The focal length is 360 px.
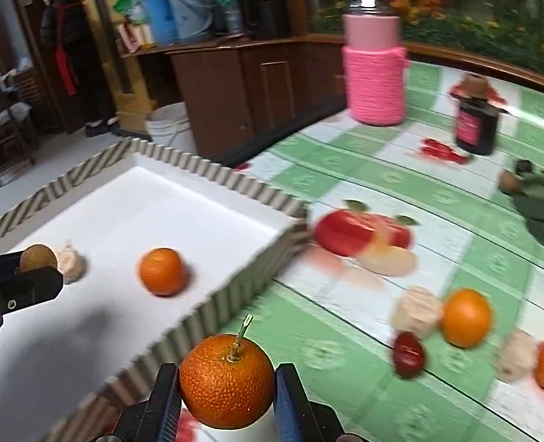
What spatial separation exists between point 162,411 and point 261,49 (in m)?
1.456

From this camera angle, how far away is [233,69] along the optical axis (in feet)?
4.589

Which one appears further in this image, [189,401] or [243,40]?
[243,40]

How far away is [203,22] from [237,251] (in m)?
1.442

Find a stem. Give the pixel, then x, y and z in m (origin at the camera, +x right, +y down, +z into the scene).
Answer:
[235, 346], at (-0.011, 0.038, 0.106)

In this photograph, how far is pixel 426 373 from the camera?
0.594 feet

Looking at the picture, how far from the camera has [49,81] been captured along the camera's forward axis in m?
2.923

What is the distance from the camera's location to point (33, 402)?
0.168m

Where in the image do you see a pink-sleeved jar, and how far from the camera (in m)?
(374,65), 0.407 m

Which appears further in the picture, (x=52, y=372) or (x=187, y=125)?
(x=187, y=125)

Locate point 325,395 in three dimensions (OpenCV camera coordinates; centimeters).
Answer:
(3.1, 9.1, 17.7)

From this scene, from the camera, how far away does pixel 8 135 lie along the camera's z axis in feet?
8.319

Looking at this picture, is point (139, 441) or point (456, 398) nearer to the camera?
point (139, 441)

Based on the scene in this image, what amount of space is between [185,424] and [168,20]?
5.673ft

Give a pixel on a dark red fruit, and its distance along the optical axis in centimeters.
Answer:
[408, 354], 17.7 centimeters

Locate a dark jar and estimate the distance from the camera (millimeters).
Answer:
[475,127], 371 millimeters

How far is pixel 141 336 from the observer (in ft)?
0.691

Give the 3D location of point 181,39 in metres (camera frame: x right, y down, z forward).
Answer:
(-0.370, -0.829, 1.456)

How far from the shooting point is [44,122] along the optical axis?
3.275 metres

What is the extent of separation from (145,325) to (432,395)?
0.181m

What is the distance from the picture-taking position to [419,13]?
1.042 m
